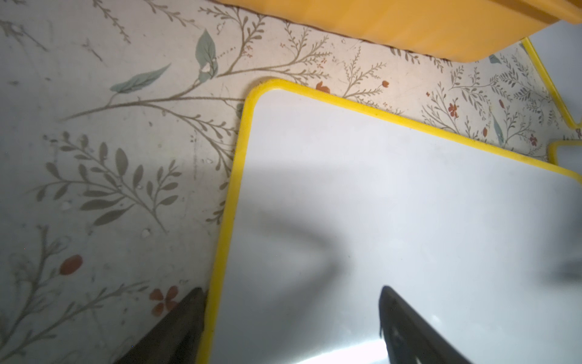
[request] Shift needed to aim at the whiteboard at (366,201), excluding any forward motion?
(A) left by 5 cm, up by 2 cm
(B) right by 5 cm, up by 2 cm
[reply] (B) right by 5 cm, up by 2 cm
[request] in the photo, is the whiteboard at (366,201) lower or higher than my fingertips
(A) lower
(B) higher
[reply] (B) higher
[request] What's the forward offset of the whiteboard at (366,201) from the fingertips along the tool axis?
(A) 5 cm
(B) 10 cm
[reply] (A) 5 cm
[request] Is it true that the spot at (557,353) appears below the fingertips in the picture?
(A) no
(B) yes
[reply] (B) yes
